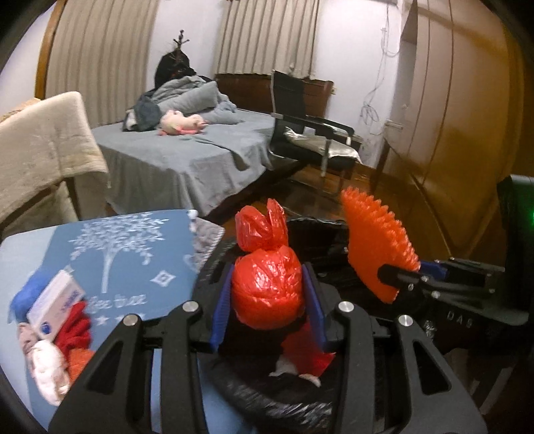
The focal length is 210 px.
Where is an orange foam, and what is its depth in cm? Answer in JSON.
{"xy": [379, 240], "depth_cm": 15.9}
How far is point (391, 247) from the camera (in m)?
0.150
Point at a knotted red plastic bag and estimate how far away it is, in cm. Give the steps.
Position in the image: (258, 231)
Endpoints: (236, 230), (285, 222)
Size in the image = √((285 − 236)² + (230 − 222)²) = 50 px
Real size ≈ 3.3 cm
Distance from the camera = focal length × real size ÷ size in the image = 210 × 3.3 ÷ 50 = 13.9 cm
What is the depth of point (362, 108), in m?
2.002
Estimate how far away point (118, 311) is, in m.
0.188
